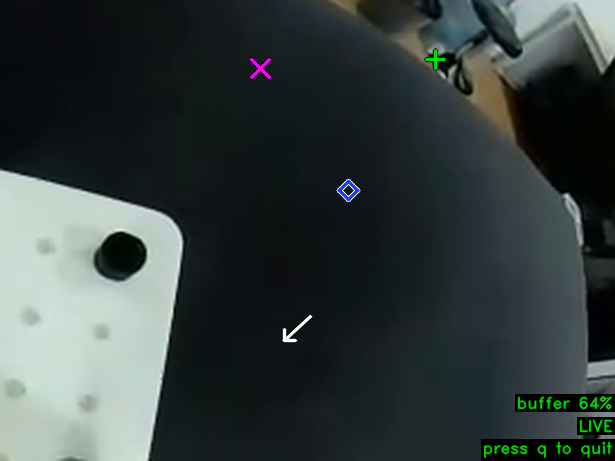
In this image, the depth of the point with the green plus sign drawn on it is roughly 204.3 cm.
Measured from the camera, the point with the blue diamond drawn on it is 20.5 cm away.
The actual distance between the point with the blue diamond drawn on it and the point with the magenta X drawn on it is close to 6.3 cm.
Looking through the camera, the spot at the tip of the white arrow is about 16.1 cm away.
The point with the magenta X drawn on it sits 19.9 cm from the camera.
